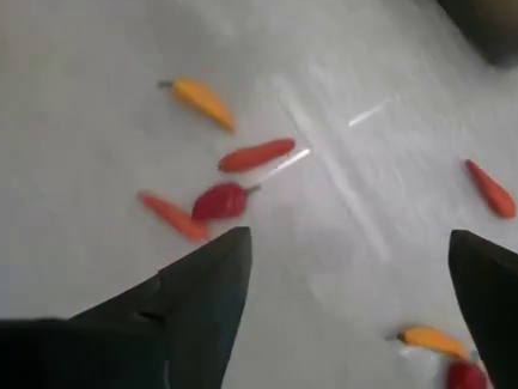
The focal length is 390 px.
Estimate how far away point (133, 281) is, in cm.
27.5
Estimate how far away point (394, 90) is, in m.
0.31
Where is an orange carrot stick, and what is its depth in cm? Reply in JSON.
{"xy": [498, 198], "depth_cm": 30.2}
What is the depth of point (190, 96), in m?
0.28
